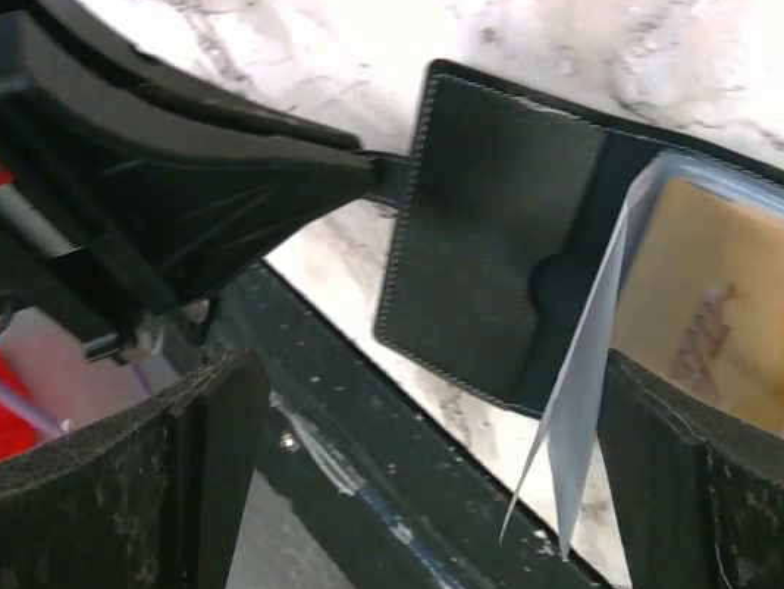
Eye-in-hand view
If this photo were rotated a quarter turn anticlockwise, which part would the card holder @ (x=529, y=160) end up in, top or bottom?

Top

Which way should the gripper move sideways to back away from the gold card @ (x=745, y=295), left or right, from the camera's view?

Left

